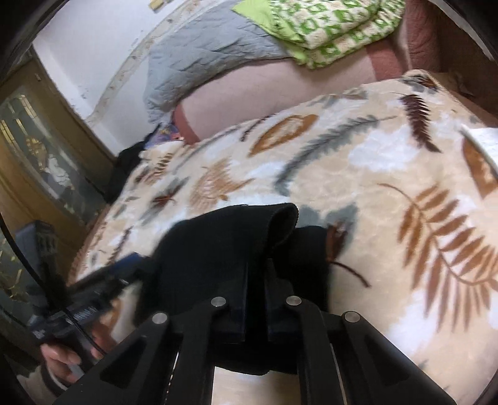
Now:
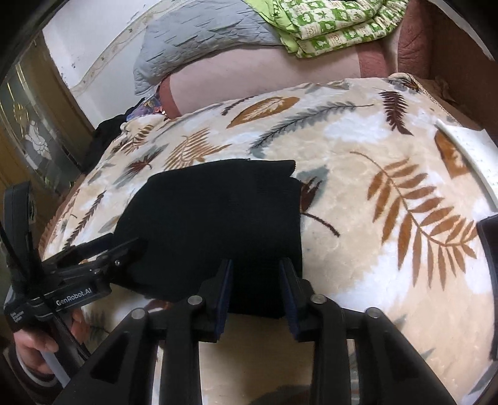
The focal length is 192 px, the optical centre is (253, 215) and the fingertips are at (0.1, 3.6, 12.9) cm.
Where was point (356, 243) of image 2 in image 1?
[385, 294]
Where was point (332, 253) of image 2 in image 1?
[361, 306]
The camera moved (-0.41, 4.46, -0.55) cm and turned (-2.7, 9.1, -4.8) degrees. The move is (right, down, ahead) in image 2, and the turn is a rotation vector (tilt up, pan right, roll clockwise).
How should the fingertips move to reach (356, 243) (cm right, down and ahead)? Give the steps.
Same point in image 1: (385, 294)
Lens distortion: too large to triangulate
Depth by eye: about 14.9 cm
Right of the camera: about 8.9 cm
Down from the camera: about 2.5 cm
From the fingertips = (right, down, depth) - fingertips = (8.9, 2.5, 14.9) - (0.1, 3.6, 12.9) = (8.8, -1.1, 2.0) cm
Between the fingers? no
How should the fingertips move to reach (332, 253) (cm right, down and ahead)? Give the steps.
Same point in image 1: (361, 306)
Lens distortion: too large to triangulate
Depth by eye: about 15.2 cm
Right of the camera: about 6.7 cm
Down from the camera: about 3.3 cm
From the fingertips = (right, down, depth) - fingertips = (6.7, 3.3, 15.2) - (0.1, 3.6, 12.9) = (6.6, -0.3, 2.3) cm
Between the fingers? no
